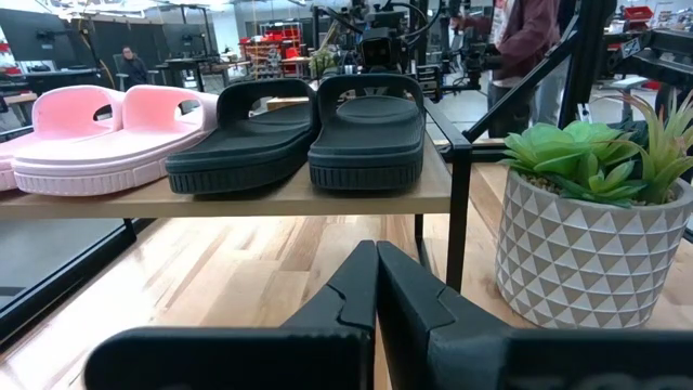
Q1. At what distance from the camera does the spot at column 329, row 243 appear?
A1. Maybe 0.462 m.

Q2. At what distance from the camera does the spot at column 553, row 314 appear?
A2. Maybe 0.291 m.

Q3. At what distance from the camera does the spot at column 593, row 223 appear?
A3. Maybe 0.248 m.

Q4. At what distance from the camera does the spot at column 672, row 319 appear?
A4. Maybe 0.307 m.

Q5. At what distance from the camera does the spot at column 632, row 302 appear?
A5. Maybe 0.269 m.

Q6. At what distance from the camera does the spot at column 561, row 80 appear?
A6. Maybe 0.746 m.

